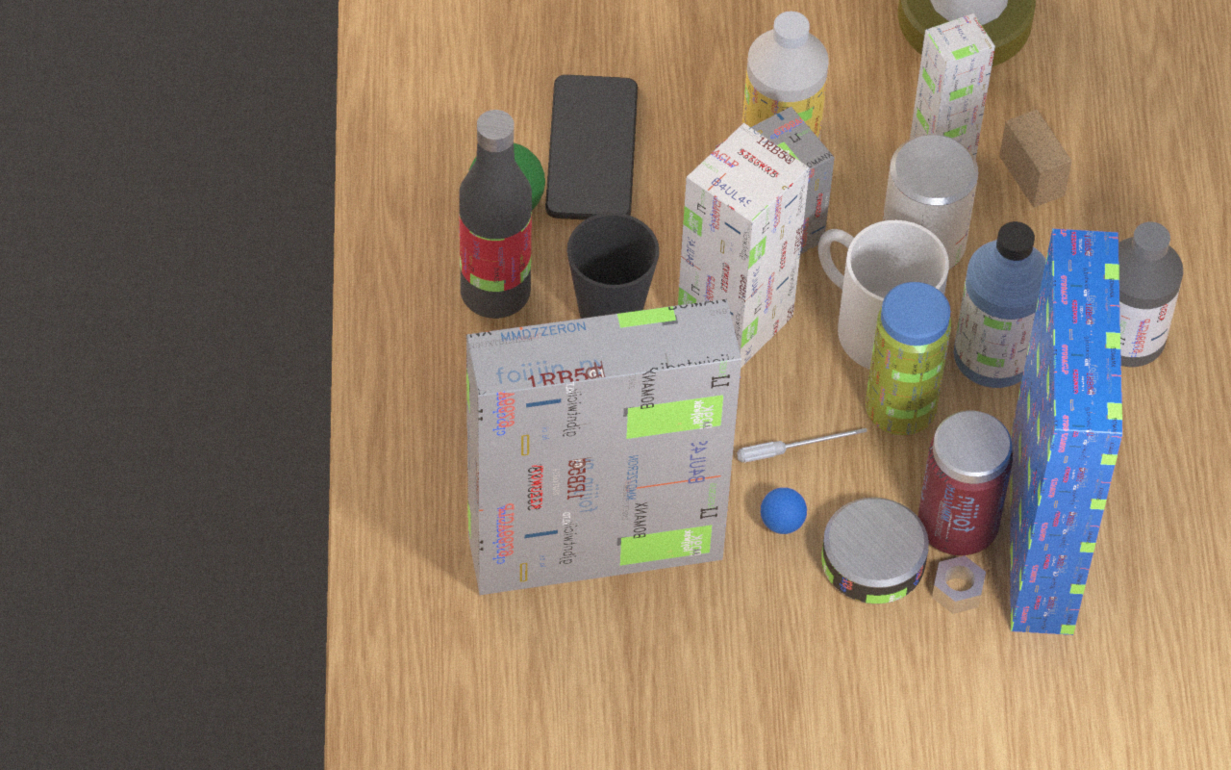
is the spot at (4, 698) closer than 2 m to the camera
A: No
B: Yes
=> A: No
Estimate depth: the ball at (783, 510).
A: 5.90 m
B: 10.88 m
C: 1.74 m
D: 3.20 m
=> D: 3.20 m
If you measured straight from the can at (934, 189) to the jar at (966, 482) with a ruler, what would you get?
A: 0.16 m
B: 0.29 m
=> B: 0.29 m
Is the can at (934, 189) in front of the spot at (321, 405), as seen from the camera?
A: Yes
B: No
=> A: Yes
What depth does the camera see the jar at (966, 482) at?
A: 1.64 m
B: 3.13 m
=> B: 3.13 m
Can you measure the ball at (783, 510) to the mug at (879, 271)?
A: 0.26 m
B: 0.09 m
C: 0.18 m
D: 0.13 m
=> A: 0.26 m
I want to know how far the mug at (879, 271) is from the camera.
A: 5.64 m
B: 3.34 m
=> B: 3.34 m
